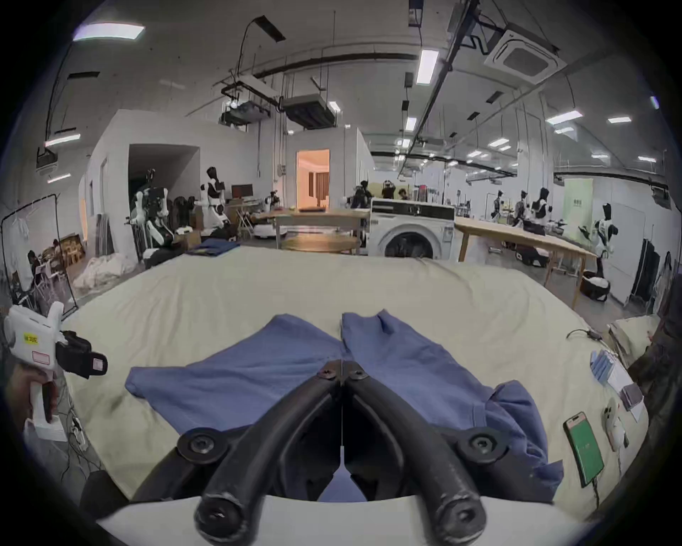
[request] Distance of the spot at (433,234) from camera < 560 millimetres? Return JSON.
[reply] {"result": false}
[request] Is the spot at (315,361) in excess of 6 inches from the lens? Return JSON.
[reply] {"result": true}
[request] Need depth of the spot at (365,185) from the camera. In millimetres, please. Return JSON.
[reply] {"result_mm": 4927}
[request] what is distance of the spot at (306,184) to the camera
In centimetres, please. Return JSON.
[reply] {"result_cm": 652.4}
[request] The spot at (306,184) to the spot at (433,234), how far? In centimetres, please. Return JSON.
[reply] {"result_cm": 622.5}
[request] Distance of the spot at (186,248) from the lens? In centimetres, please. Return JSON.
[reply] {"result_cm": 247.1}
